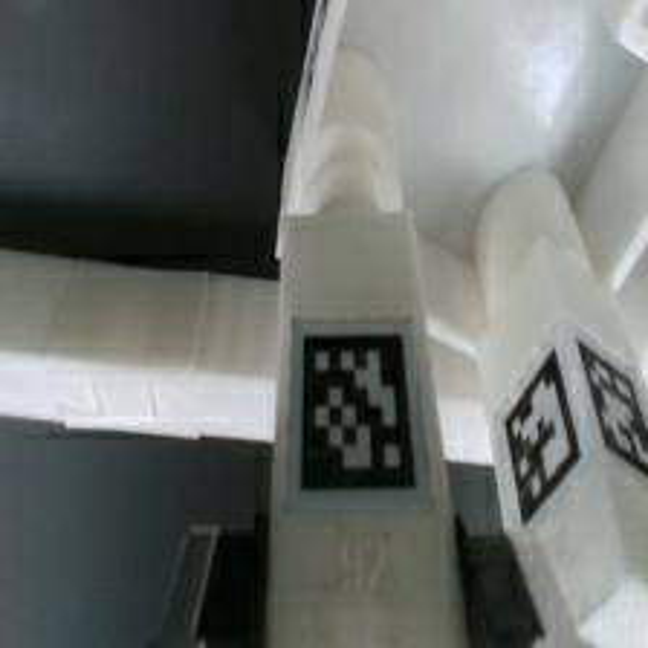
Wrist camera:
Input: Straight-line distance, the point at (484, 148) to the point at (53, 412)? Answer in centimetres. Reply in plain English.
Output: Straight-line distance, the point at (484, 148) to the point at (53, 412): 16.3 cm.
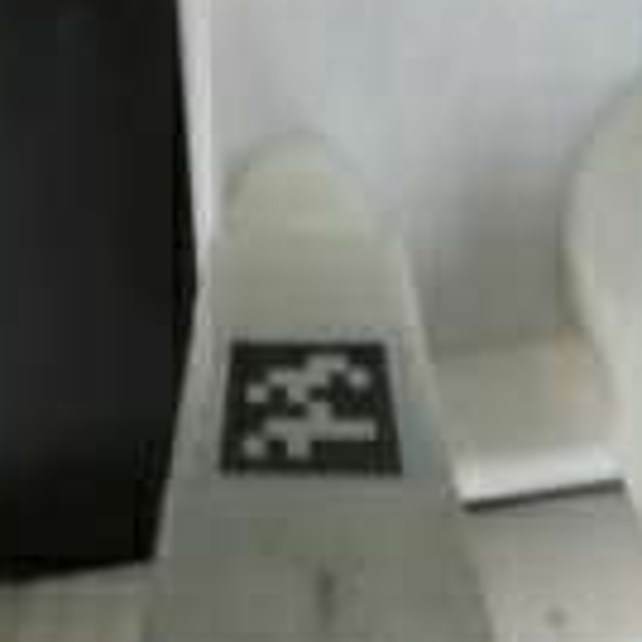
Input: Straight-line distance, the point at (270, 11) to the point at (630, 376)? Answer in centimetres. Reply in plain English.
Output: Straight-line distance, the point at (270, 11) to the point at (630, 376): 7.2 cm.
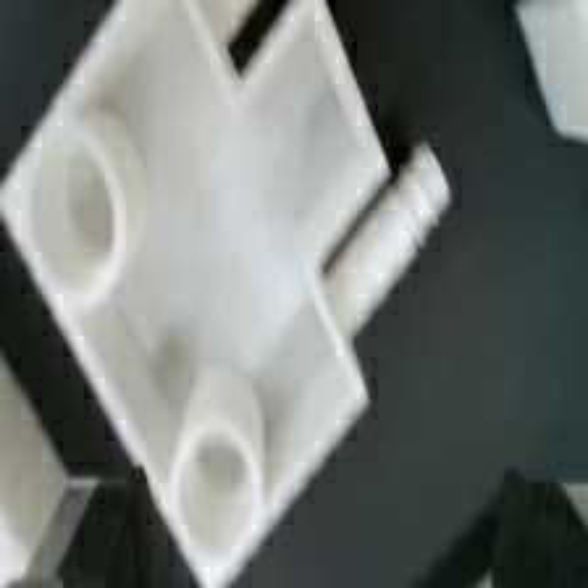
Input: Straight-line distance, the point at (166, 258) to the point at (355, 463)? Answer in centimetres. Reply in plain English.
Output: Straight-line distance, the point at (166, 258) to the point at (355, 463): 8.8 cm.
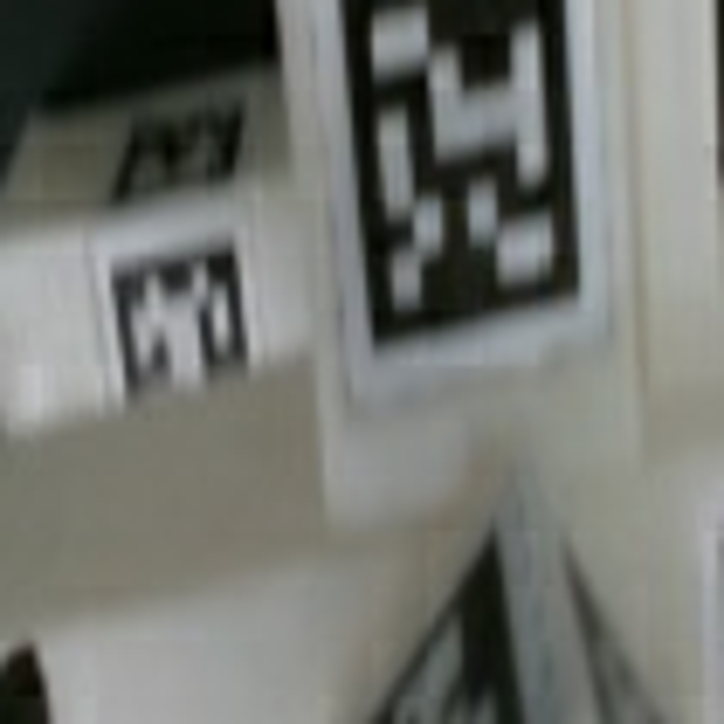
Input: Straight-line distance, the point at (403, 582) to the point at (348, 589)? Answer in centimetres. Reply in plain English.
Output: Straight-line distance, the point at (403, 582) to the point at (348, 589): 0.5 cm.
